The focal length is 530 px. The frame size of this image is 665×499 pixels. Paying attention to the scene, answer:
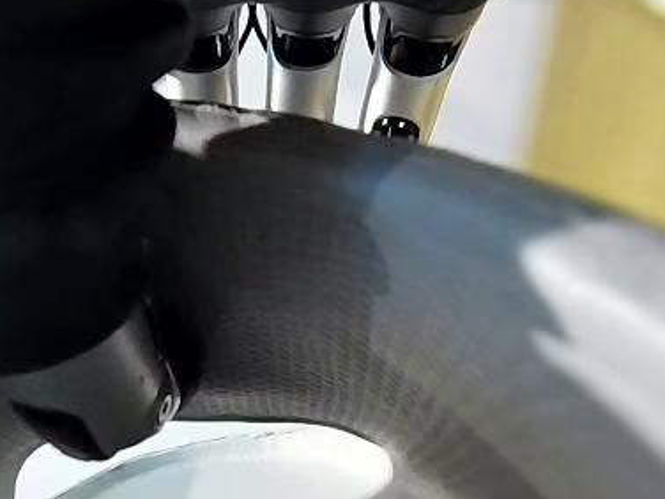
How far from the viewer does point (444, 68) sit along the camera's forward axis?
130 mm

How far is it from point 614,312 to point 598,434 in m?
0.016

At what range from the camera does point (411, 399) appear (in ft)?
0.298

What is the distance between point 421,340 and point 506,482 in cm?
2.6

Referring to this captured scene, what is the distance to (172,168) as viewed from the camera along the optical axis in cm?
7.0

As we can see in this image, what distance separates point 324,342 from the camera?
0.087 meters

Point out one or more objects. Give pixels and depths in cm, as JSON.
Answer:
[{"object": "slipper", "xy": [444, 349], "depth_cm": 8.5}]

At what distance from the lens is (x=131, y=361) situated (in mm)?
73

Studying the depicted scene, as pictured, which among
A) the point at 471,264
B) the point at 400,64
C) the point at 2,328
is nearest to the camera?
the point at 2,328

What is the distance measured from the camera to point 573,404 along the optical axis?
7.9 cm

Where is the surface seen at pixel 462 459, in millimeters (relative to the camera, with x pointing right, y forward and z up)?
(21, 94, -34)

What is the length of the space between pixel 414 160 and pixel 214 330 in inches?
1.60

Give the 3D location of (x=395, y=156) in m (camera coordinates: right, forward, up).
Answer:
(0.009, 0.077, 0.013)

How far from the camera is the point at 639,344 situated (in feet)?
0.249

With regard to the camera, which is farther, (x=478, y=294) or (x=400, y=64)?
(x=400, y=64)

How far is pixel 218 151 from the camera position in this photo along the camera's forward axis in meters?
0.071

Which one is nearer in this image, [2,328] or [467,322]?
[2,328]

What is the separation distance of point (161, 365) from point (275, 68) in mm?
79
